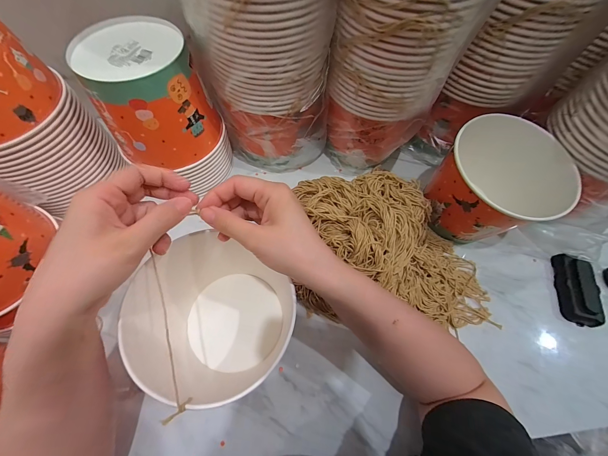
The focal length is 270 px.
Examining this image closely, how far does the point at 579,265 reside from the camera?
1.382 ft

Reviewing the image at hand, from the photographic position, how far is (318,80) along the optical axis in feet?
1.20

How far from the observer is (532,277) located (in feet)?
1.42

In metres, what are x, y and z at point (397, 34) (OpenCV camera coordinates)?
(0.098, -0.202, 0.278)

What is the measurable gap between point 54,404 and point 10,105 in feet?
1.03

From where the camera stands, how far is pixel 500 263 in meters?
0.44

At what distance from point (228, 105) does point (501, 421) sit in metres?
0.48

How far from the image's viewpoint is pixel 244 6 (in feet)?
0.86

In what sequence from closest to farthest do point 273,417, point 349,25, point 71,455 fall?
1. point 71,455
2. point 349,25
3. point 273,417

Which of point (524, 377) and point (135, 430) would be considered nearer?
point (135, 430)

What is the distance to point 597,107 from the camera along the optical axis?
0.32m

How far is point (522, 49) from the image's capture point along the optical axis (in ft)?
1.10

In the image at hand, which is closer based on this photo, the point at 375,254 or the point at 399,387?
the point at 375,254

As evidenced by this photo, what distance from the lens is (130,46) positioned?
0.33 meters

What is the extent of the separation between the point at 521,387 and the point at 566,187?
0.908 feet

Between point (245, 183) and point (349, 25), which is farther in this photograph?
point (349, 25)

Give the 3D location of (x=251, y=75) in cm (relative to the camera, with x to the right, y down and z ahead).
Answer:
(-6.5, -18.7, 32.7)

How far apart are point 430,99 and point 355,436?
1.437ft

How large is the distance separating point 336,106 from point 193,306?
36.2 cm

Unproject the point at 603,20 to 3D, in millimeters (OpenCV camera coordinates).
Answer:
(352, -243, 313)

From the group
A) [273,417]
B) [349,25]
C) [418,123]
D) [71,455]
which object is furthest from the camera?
[418,123]

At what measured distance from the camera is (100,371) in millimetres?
241

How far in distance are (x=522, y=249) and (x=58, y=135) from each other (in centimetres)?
71.4
